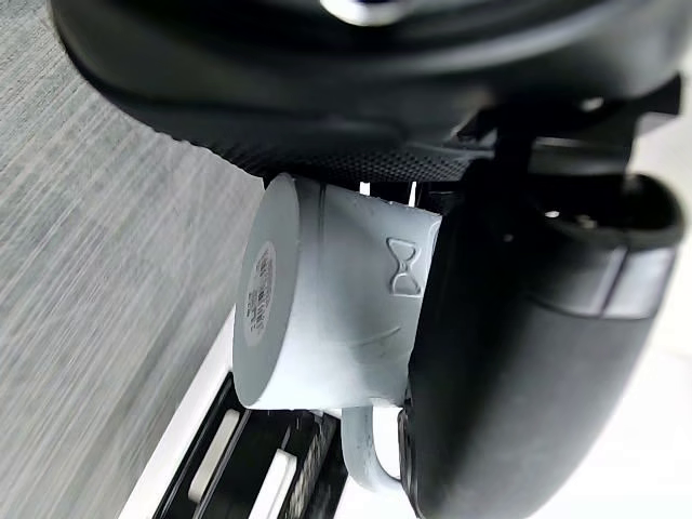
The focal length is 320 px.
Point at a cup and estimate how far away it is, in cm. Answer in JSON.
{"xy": [323, 315], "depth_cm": 7.1}
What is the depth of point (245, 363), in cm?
9.0
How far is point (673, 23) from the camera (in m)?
0.037
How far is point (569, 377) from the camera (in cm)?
4.6
